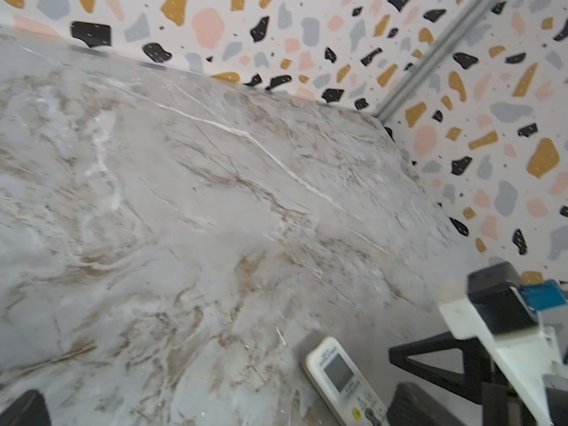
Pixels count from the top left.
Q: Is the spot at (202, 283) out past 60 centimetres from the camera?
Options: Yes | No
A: No
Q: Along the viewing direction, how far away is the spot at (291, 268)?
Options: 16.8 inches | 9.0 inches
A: 16.8 inches
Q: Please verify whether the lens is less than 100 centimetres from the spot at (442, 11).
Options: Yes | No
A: Yes
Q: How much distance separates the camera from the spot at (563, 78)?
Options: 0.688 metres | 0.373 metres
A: 0.688 metres
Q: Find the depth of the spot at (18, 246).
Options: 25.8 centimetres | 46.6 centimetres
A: 25.8 centimetres
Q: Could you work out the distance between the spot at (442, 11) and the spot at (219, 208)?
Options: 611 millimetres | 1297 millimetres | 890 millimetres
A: 611 millimetres
